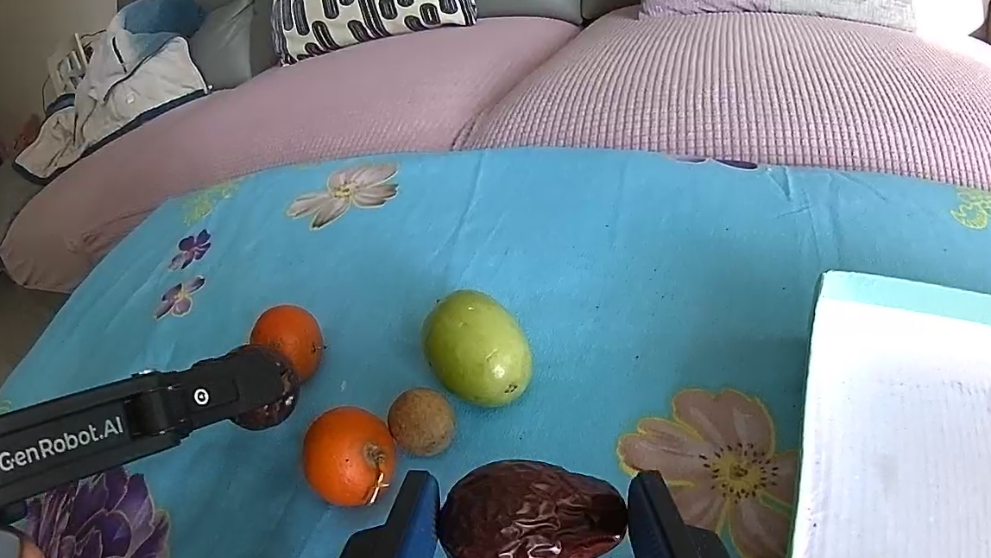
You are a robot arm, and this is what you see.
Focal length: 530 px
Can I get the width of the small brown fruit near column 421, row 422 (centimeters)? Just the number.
2.5
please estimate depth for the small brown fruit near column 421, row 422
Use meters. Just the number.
0.188
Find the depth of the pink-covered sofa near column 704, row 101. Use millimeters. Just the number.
365
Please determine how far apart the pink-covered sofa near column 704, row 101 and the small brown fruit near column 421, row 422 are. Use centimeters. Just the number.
33.3
